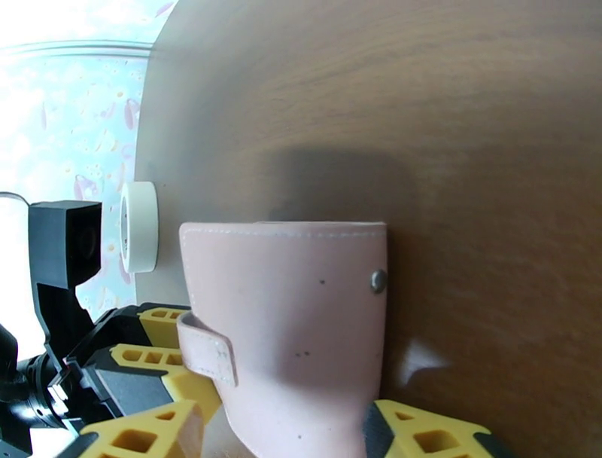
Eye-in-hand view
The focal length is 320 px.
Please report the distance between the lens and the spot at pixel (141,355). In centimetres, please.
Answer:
about 13.3 centimetres
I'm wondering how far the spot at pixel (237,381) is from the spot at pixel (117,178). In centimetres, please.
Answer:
about 57.8 centimetres
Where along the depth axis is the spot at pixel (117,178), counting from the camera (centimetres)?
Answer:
about 54.1 centimetres
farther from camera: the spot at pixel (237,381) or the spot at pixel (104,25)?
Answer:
the spot at pixel (104,25)
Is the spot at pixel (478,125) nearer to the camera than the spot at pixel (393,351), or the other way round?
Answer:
the spot at pixel (478,125)
